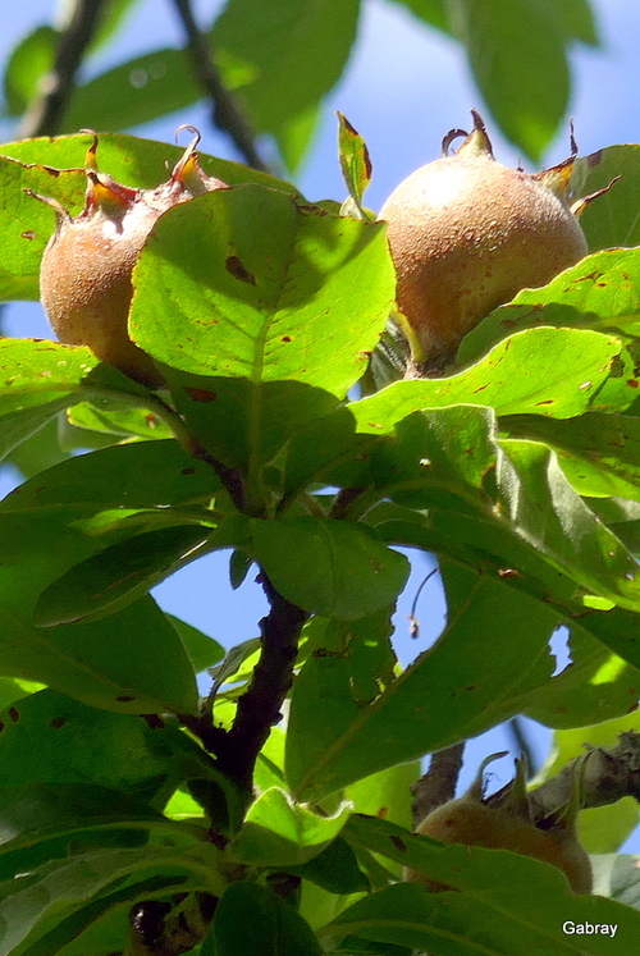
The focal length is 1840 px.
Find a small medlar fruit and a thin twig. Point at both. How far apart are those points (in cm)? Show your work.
Small medlar fruit: at (474, 238), depth ≈ 30.9 cm
Thin twig: at (263, 687), depth ≈ 31.7 cm
Gap across the image ≈ 8.4 cm
Depth gap = 31.7 − 30.9 = 0.8 cm
Straight-line distance = √(gap across the image² + depth gap²) = √(8.4² + 0.8²) = 8.4 cm
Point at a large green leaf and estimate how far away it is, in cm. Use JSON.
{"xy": [507, 380], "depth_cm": 28.9}
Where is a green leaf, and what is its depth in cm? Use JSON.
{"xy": [416, 694], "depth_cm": 33.8}
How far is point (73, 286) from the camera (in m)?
0.29
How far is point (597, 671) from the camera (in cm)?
36.3
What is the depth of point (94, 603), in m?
0.29
